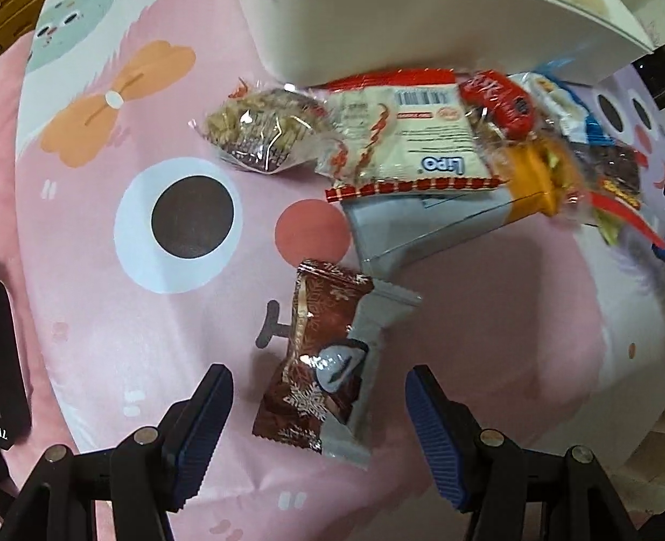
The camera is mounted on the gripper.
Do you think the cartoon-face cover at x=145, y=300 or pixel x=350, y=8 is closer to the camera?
Pixel x=350, y=8.
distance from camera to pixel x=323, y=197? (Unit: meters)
~0.153 meters.
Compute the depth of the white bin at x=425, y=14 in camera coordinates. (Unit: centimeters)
~11.0 centimeters.
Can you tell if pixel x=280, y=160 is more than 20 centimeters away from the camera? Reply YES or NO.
NO.
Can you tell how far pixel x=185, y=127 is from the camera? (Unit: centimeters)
~15.0 centimeters.
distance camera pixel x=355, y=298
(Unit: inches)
~5.1 inches.
